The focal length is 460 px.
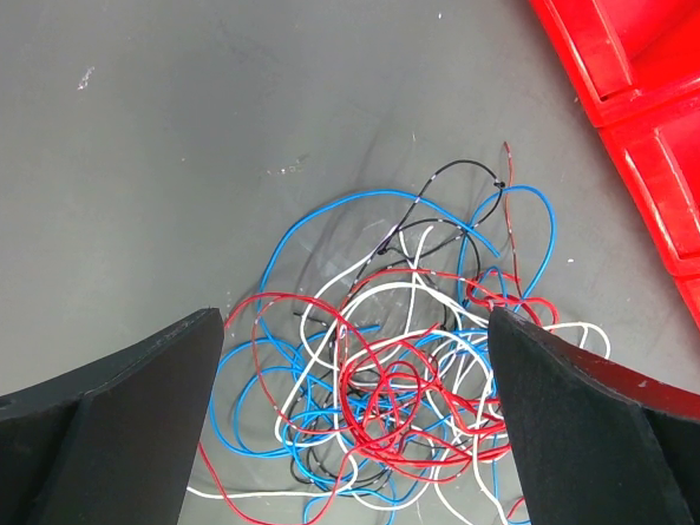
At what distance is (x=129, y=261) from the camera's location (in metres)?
0.251

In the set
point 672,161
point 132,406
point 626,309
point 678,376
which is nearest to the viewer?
point 132,406

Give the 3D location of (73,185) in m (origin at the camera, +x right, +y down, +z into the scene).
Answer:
(-0.143, -0.040, 0.236)

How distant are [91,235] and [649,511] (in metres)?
0.258

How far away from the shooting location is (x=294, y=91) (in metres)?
0.250

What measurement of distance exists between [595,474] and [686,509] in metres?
0.020

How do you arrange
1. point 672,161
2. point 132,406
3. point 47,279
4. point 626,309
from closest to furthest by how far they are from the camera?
point 132,406 → point 47,279 → point 672,161 → point 626,309

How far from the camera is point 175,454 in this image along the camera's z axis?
113mm

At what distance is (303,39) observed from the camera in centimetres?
24.6

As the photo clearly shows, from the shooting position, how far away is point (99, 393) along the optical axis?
0.081 metres

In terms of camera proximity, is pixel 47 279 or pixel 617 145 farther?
pixel 617 145

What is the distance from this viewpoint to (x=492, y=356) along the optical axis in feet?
0.469

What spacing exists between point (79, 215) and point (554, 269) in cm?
29.5

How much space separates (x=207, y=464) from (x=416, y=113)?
0.250 m

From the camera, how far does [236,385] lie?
28.3 centimetres

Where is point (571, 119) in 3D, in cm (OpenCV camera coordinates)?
(14.2, -9.2, 29.4)

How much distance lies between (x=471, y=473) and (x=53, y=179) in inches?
13.09

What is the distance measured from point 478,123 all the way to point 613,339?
0.647ft

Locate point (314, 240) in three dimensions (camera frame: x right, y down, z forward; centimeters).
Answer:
(-2.1, -1.3, 27.3)

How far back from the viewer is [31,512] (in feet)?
0.218

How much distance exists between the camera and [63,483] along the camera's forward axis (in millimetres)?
70
